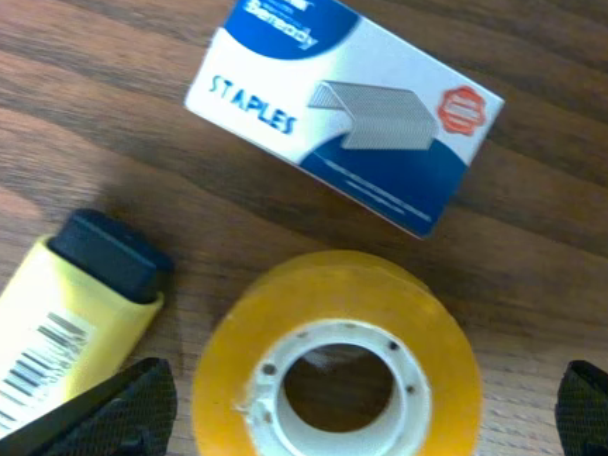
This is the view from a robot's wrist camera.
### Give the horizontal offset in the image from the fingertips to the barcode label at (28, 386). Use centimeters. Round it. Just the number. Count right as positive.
-6

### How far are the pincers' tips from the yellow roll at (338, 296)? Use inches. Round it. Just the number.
1

